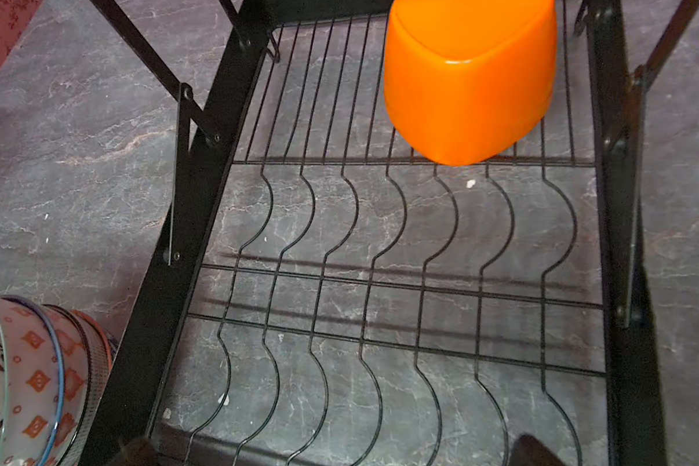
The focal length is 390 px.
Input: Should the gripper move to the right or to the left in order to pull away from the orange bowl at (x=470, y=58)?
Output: left
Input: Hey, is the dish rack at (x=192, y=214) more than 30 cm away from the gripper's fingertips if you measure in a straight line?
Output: no
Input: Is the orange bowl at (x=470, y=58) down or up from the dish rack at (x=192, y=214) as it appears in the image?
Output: up
